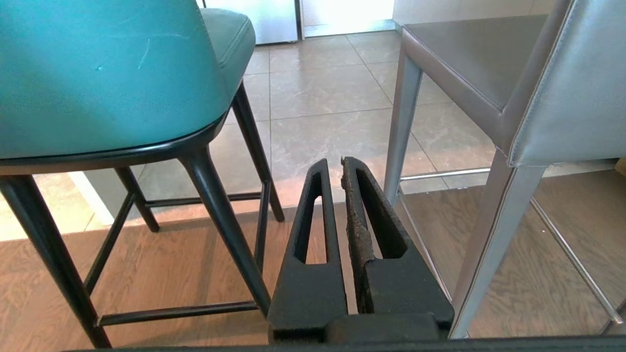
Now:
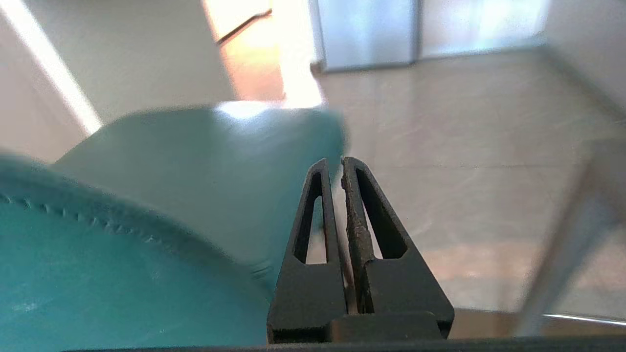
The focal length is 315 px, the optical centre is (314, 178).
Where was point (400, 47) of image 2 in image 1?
[285, 28]
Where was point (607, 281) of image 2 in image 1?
[443, 168]
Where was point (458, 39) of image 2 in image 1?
[334, 20]
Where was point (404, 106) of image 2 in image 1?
[295, 73]
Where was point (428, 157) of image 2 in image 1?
[319, 108]
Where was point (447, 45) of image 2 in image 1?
[324, 28]
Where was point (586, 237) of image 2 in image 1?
[410, 92]
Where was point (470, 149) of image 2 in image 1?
[351, 100]
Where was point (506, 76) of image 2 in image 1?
[373, 49]
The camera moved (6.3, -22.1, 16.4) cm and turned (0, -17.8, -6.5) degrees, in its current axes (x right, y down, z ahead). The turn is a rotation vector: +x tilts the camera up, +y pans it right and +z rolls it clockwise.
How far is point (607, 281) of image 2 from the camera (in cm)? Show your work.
Match in image 1: (443, 168)
Lens distortion: small
With the camera's turn undone = (443, 168) rotated by (0, 17.8, 6.5) degrees = (579, 190)
Parallax in y = 190 - 281 = -91 px
Pixels from centre = 190 - 178 = 12 px
Depth = (focal length · move down - pixels from centre · move ahead) / parallax = (315 · (-22.1) - 12 · 16.4) / (-91) = (-6961.5 - 196.8) / (-91) = -7158.3 / (-91) = 78.7 cm
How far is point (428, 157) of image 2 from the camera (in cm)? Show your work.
Match in image 1: (319, 108)
Lens distortion: small
With the camera's turn undone = (319, 108) rotated by (0, 17.8, 6.5) degrees = (429, 111)
Parallax in y = 111 - 157 = -46 px
Pixels from centre = 111 - 178 = -67 px
Depth = (focal length · move down - pixels from centre · move ahead) / parallax = (315 · (-22.1) - (-67) · 16.4) / (-46) = (-6961.5 - (-1098.8)) / (-46) = -5862.7 / (-46) = 127.5 cm
